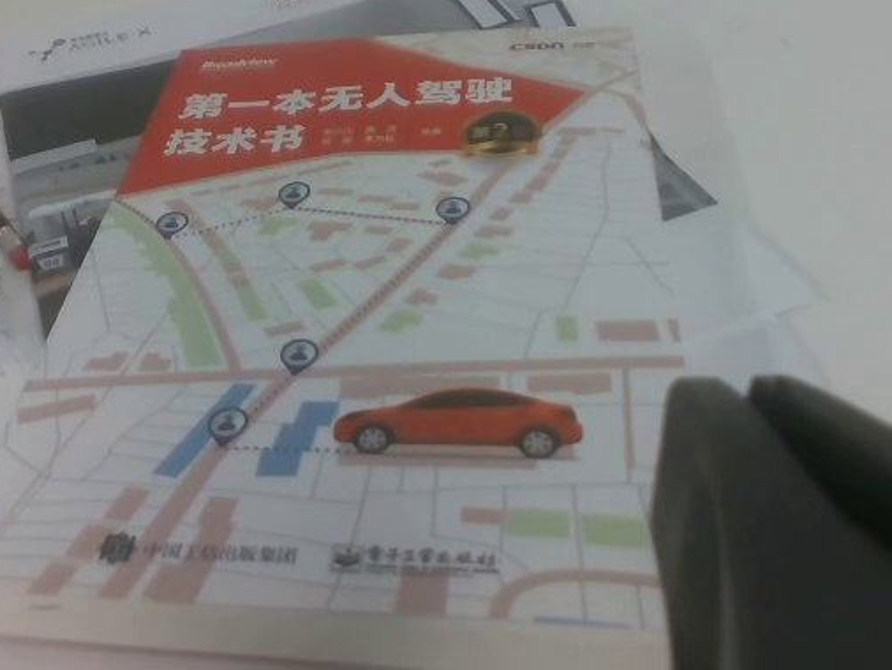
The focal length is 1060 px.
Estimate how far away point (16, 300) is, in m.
0.36
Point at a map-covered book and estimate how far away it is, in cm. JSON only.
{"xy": [337, 418], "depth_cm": 27.5}
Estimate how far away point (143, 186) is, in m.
0.37
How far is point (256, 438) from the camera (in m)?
0.28
